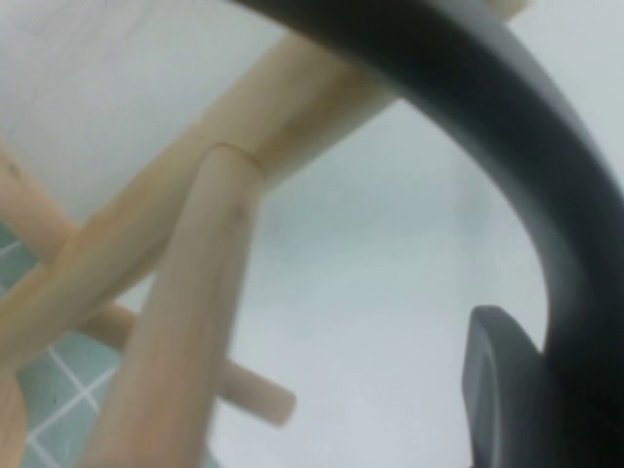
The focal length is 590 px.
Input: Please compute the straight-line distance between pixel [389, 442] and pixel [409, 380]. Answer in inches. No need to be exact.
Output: 2 in
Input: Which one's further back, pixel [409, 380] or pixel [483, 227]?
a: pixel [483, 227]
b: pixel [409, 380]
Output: b
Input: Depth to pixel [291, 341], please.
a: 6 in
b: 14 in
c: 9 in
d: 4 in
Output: b
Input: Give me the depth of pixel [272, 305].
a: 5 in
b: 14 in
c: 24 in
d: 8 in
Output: b
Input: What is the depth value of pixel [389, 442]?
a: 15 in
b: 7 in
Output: a
